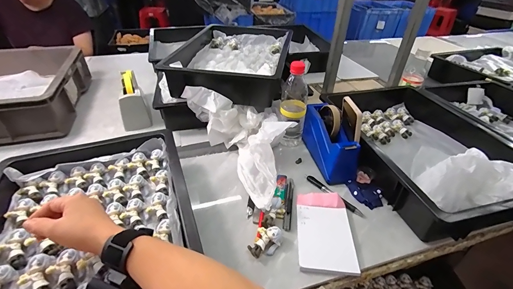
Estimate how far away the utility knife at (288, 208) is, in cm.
52.7
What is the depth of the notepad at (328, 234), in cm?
47.0
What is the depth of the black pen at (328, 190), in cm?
55.0
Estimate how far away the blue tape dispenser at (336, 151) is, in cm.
61.1
